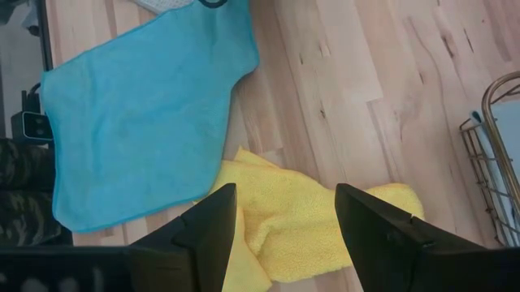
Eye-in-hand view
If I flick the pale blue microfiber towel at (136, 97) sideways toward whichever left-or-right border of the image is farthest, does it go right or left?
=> Right
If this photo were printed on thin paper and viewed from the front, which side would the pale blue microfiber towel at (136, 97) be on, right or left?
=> Left
